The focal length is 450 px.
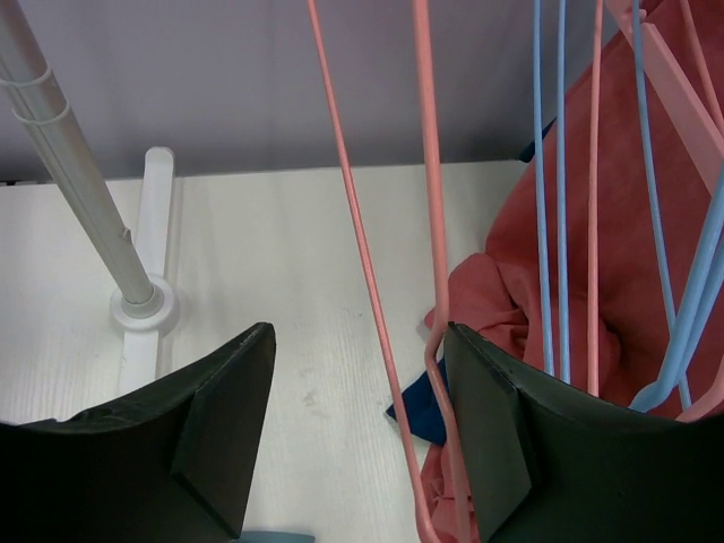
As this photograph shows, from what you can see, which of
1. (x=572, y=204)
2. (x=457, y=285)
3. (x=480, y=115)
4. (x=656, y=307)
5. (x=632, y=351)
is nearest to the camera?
(x=656, y=307)

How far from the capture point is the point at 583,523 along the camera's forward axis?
0.062 meters

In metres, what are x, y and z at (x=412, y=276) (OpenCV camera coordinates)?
(0.061, 0.008, 0.499)

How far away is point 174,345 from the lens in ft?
1.374

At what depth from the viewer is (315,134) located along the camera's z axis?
0.539 metres

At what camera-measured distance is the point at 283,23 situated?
40.5 cm

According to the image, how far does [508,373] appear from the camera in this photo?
9.6 cm

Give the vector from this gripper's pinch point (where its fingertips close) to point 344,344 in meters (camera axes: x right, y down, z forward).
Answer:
(-0.014, 0.054, 0.300)

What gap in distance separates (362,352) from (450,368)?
315mm

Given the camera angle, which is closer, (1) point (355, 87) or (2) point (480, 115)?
(1) point (355, 87)

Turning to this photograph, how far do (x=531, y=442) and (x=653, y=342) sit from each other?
1.200 ft

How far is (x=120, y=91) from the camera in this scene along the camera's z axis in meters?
0.432

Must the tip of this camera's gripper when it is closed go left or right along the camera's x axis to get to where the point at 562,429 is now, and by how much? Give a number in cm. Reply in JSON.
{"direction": "right", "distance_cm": 2.9}

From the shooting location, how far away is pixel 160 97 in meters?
0.448

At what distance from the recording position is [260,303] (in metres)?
0.454

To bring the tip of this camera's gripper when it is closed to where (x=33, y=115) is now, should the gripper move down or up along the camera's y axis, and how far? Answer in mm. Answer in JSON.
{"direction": "up", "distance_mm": 91}

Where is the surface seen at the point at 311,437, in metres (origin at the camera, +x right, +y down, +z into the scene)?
(-0.042, 0.151, 0.402)

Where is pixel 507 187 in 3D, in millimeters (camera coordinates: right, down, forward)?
(198, -109, 589)

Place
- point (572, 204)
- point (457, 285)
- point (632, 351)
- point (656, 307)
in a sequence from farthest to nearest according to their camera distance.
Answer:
1. point (457, 285)
2. point (572, 204)
3. point (632, 351)
4. point (656, 307)

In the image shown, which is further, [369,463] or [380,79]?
[380,79]

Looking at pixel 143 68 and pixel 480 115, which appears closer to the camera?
pixel 143 68

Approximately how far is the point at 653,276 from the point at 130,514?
39.9 centimetres

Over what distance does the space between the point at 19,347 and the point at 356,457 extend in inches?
12.49

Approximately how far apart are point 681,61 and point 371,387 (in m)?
0.345

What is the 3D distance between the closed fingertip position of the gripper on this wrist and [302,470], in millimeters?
288

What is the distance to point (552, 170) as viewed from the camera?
0.429 m

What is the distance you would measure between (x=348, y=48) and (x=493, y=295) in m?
0.288
